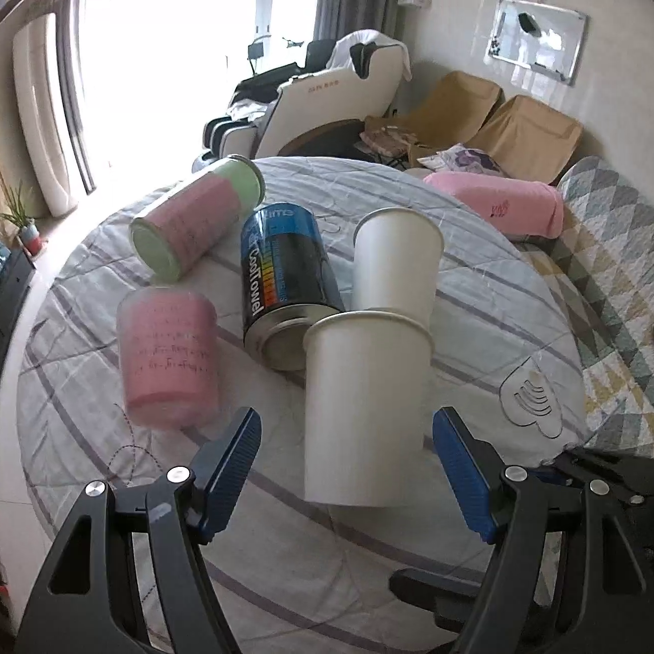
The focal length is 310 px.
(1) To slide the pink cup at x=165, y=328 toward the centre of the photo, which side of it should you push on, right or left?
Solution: left
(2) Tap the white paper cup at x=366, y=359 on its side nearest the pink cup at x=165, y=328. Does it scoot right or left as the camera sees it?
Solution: right
